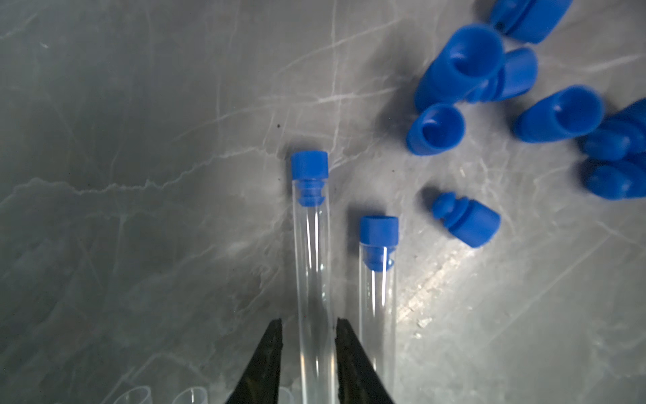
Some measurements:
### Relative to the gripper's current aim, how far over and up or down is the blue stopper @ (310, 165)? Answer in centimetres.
0.2 centimeters to the left / 5.9 centimeters up

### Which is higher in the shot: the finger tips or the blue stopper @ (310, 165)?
the blue stopper @ (310, 165)

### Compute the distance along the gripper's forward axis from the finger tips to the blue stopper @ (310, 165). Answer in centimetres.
~2.4 centimeters

